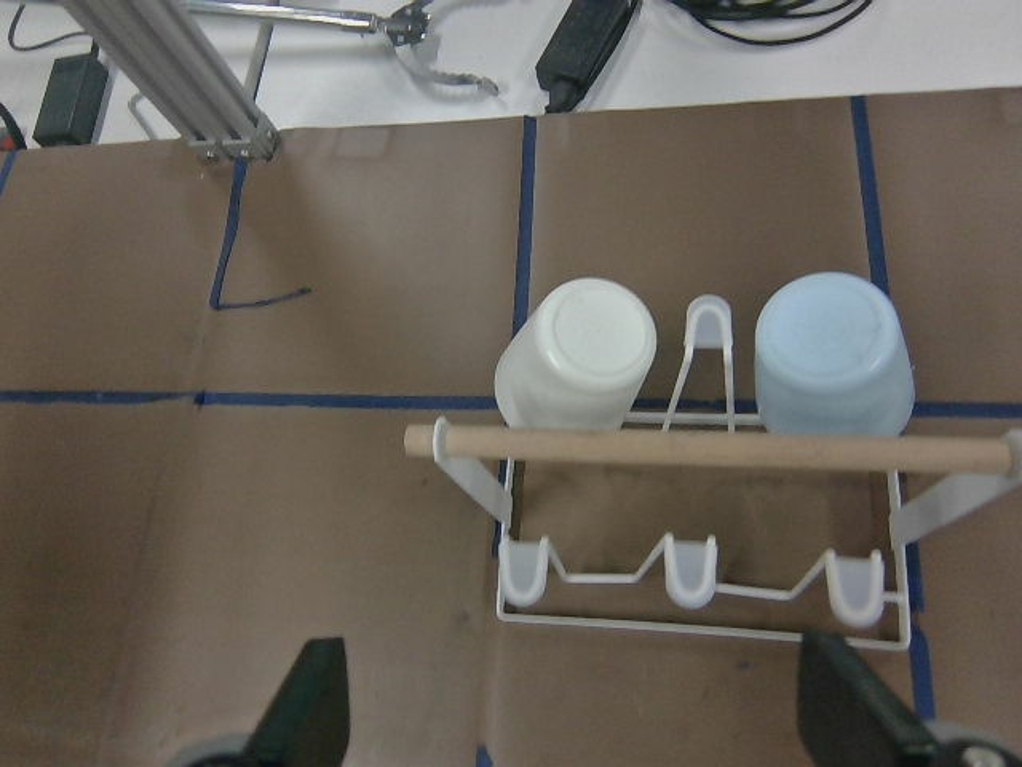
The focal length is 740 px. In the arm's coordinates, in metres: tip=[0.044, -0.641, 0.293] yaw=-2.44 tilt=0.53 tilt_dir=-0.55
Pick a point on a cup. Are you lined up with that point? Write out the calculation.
Cup: pixel (572, 368)
Going straight down, the gripper lands at: (634, 684)
Offset right in the image ≈ -0.008 m
Offset up in the image ≈ 0.125 m
Image right, in the arm's axes = (cos(yaw), sin(yaw)) = (cos(-2.44), sin(-2.44)) = (-0.764, -0.645)
Image up, in the arm's axes = (-sin(yaw), cos(yaw)) = (0.645, -0.764)
Move = offset right × image right + offset up × image up = -0.008 × (-0.764, -0.645) + 0.125 × (0.645, -0.764) = (0.087, -0.090) m
Goal = tip + move = (0.044, -0.641) + (0.087, -0.090) = (0.131, -0.731) m
Length of the move = √(0.087² + (-0.090)²) = 0.125 m
Lined up (within 0.02 m)? 0.125 ≥ 0.02, so no
